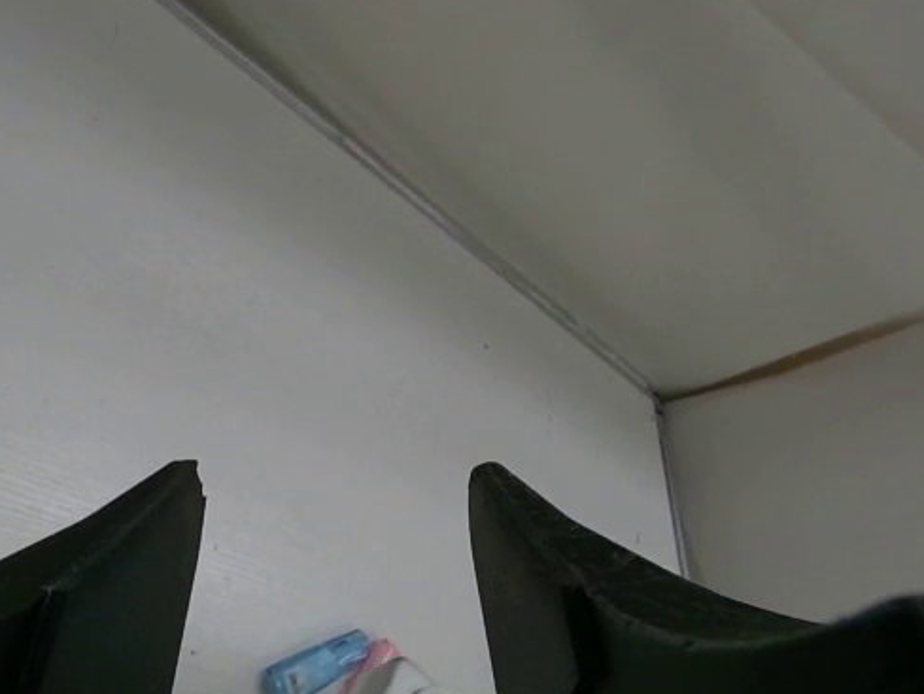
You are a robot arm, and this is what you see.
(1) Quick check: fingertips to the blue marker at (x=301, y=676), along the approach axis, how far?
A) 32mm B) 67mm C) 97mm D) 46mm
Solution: B
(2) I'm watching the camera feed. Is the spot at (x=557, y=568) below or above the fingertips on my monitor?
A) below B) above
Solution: A
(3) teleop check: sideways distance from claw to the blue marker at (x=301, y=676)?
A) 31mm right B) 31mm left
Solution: B
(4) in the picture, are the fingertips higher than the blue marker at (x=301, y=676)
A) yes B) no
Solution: A
